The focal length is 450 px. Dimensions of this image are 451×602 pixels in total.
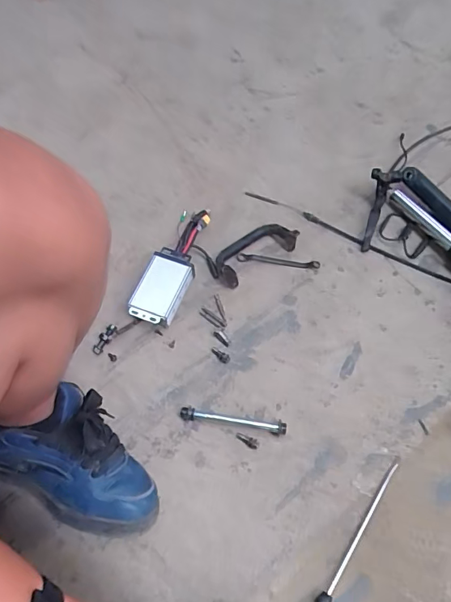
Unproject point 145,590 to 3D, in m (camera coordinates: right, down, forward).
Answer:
(-0.098, 0.355, 0.555)

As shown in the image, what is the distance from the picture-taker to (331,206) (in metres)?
0.815

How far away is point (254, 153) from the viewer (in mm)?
883

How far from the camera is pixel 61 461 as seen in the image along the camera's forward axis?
522 mm

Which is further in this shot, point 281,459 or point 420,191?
point 420,191

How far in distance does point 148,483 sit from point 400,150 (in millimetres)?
752

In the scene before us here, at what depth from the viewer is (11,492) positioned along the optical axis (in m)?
0.590

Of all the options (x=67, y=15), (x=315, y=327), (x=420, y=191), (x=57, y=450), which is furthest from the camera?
(x=67, y=15)

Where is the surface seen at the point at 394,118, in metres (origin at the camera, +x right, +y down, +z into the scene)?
(0.355, -0.383, 0.951)

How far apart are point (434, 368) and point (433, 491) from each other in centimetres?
17.8

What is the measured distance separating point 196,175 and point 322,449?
1.710 ft

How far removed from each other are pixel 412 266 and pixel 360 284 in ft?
0.331

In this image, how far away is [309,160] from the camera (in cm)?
89.3

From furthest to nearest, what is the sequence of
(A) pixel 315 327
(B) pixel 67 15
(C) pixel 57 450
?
(B) pixel 67 15 → (A) pixel 315 327 → (C) pixel 57 450

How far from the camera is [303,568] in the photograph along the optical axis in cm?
56.6

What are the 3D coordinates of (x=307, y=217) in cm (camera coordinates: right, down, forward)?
(14.7, -14.8, 80.4)

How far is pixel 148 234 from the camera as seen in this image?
787 mm

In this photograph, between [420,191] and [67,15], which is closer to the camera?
[420,191]

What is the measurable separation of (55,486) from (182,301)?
324 mm

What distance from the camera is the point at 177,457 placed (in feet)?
2.058

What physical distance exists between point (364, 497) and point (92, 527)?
0.351 meters

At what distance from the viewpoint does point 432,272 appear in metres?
0.775

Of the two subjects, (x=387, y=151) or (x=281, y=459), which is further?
(x=387, y=151)
